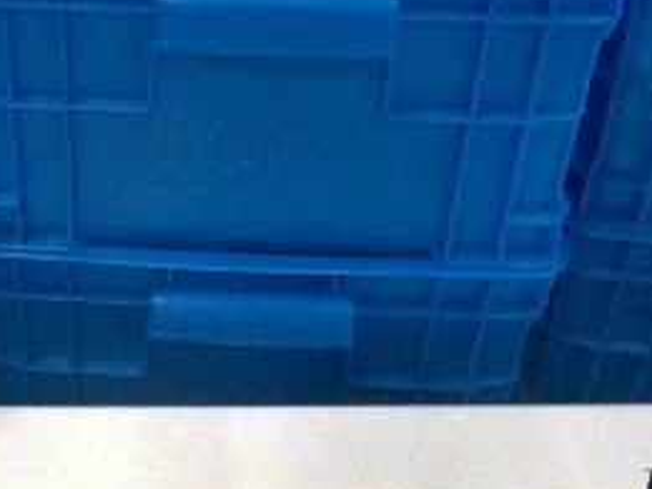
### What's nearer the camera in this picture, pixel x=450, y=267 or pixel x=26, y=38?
Pixel x=26, y=38 sits closer.

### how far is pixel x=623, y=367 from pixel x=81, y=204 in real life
~32.4 cm

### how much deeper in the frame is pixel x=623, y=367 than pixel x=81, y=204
12.5 cm more distance.

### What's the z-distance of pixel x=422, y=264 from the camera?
51.5 cm or so.

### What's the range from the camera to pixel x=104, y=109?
That's 45.6 cm.

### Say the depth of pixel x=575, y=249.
It's 56.9 cm away.

